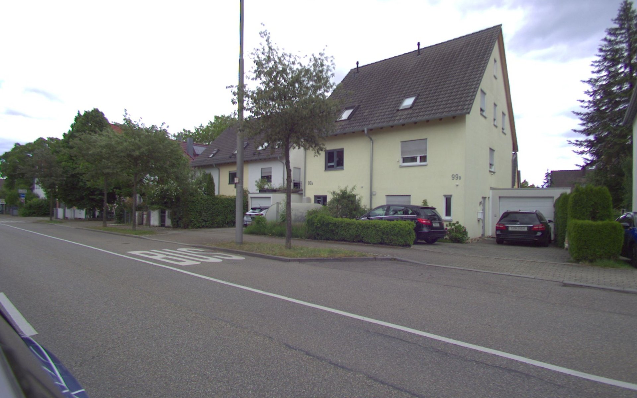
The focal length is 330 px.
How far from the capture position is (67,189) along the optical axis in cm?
3398

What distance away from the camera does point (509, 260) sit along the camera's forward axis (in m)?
9.69

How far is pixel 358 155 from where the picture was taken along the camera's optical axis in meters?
18.7

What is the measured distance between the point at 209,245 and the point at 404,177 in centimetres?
997

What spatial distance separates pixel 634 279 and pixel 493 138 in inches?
529

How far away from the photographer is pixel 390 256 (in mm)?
10176

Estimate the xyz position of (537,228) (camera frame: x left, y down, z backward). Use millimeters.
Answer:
(-8624, 1150, -12715)

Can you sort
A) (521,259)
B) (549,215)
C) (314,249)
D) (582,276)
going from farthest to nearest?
(549,215) > (314,249) > (521,259) > (582,276)

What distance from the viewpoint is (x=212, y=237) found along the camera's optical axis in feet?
56.9

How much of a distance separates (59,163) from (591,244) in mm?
43834

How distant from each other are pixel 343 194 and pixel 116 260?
12.2 m

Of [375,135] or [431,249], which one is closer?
[431,249]

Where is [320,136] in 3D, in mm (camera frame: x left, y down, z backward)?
(-242, -2089, -11564)

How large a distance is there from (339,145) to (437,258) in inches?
426

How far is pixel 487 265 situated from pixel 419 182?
7.88 meters

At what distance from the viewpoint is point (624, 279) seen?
23.4 feet

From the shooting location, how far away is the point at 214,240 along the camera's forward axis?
15900 mm

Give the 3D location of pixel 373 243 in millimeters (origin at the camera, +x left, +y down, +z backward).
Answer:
(-2225, 1634, -12267)

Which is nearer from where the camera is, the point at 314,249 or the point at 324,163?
the point at 314,249

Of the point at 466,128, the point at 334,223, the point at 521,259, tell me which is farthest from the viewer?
the point at 466,128

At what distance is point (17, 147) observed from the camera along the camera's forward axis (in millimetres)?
68118

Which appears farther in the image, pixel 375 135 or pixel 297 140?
pixel 375 135

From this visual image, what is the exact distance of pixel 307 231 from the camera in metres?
14.6
